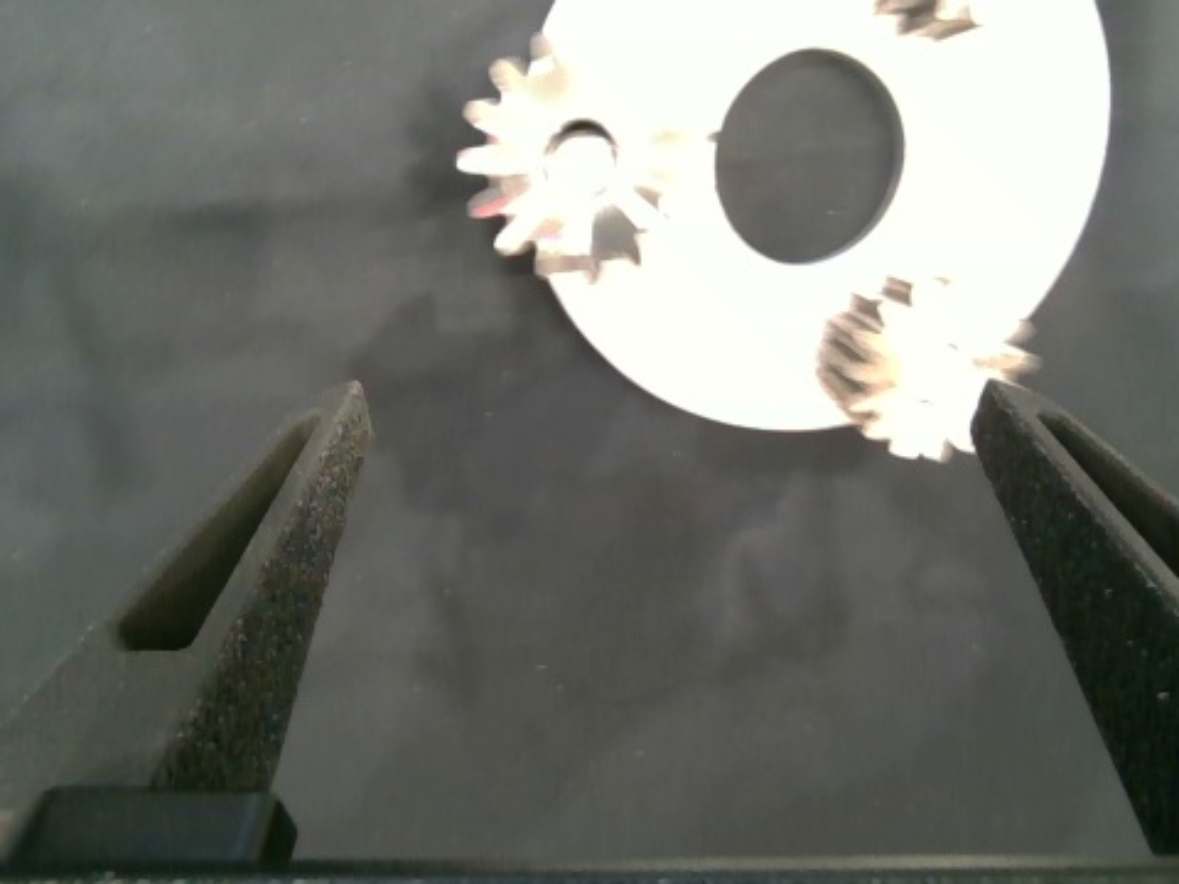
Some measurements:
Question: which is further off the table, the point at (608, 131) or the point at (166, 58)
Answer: The point at (608, 131).

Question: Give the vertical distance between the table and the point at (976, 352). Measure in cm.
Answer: 2.4 centimeters.

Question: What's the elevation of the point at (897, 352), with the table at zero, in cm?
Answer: 2.1 centimeters.

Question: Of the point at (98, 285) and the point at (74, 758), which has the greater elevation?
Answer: The point at (74, 758).

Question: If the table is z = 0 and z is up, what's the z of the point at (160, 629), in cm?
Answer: 14.1 centimeters.

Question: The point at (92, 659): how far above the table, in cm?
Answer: 14.8 centimeters.

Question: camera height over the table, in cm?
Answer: 21.1 centimeters.

